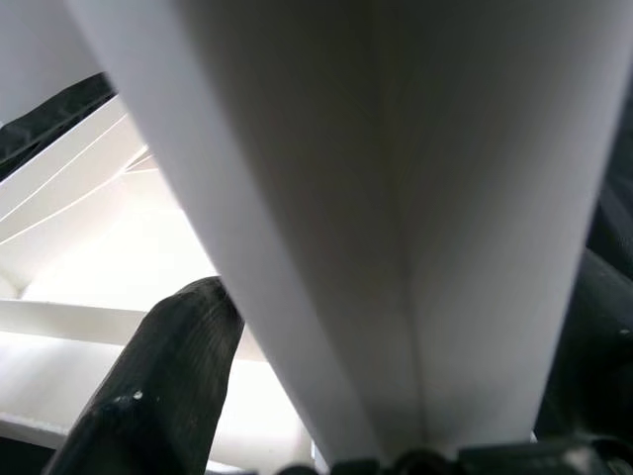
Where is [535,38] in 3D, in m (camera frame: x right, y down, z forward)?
(0.026, -0.023, 0.047)

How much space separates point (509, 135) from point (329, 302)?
3.4 cm

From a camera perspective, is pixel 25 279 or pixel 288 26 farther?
pixel 25 279

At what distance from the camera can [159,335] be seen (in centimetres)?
6.8

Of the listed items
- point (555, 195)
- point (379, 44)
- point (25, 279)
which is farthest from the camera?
point (25, 279)

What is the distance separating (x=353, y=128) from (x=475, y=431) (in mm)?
54

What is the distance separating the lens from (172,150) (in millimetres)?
63

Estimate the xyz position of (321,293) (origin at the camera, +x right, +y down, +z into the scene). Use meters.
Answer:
(0.001, 0.009, 0.060)

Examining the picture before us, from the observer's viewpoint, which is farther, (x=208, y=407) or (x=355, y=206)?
(x=208, y=407)

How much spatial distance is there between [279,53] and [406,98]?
15mm

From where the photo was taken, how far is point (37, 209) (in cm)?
30.3

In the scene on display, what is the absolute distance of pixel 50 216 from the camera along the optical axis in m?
0.309

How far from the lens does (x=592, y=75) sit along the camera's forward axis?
7.6 cm

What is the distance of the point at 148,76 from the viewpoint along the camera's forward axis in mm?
62

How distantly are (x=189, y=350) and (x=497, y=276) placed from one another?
51 millimetres

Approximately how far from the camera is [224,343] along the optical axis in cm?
7.7

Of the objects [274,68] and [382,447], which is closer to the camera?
[274,68]

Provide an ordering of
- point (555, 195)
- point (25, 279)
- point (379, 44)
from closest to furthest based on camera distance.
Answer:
1. point (379, 44)
2. point (555, 195)
3. point (25, 279)

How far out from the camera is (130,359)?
0.215ft

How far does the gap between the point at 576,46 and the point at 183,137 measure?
2.31 inches

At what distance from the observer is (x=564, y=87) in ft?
0.198

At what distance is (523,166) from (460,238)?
0.51 inches

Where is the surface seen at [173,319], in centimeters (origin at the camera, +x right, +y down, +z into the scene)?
(-2.5, 1.5, 7.1)
